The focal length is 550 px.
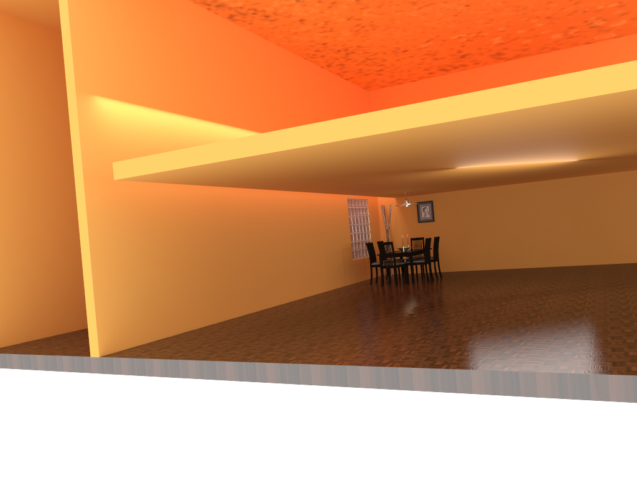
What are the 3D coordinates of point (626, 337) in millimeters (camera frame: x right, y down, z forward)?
(2427, 778, 4352)

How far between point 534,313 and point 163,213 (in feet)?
14.0

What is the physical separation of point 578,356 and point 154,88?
5244 millimetres

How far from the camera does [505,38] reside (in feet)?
32.0

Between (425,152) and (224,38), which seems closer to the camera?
(425,152)

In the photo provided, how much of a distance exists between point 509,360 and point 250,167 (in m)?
2.83

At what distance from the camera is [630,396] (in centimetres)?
336

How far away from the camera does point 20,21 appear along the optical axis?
7214 mm

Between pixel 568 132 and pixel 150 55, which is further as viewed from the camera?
pixel 150 55

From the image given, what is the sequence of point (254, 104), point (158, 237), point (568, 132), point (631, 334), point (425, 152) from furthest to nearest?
1. point (254, 104)
2. point (158, 237)
3. point (425, 152)
4. point (568, 132)
5. point (631, 334)

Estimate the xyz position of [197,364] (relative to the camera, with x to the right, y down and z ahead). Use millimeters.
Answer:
(-1078, 1116, 4913)

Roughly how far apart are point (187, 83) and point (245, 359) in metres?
3.88

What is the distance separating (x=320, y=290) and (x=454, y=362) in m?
5.82

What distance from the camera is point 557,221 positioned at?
1086 centimetres

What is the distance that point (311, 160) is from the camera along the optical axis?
511 centimetres

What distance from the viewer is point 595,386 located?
11.3ft

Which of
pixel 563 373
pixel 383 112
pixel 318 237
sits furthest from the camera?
pixel 318 237

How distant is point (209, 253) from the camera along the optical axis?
7.13 meters

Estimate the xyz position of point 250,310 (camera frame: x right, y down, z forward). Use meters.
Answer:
(-0.97, 1.02, 7.84)

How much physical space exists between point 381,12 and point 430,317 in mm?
4614

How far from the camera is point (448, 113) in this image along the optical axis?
3.79 meters

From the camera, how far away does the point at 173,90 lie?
6749 millimetres

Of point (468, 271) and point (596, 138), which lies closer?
point (596, 138)
